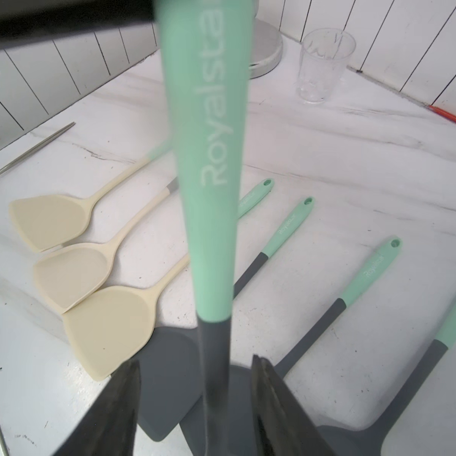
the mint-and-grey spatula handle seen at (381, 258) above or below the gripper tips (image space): above
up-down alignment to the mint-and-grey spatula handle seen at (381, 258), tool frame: 3 in down
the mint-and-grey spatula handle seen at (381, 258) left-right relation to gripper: right
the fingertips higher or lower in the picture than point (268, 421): higher
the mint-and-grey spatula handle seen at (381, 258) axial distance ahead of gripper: 8 in
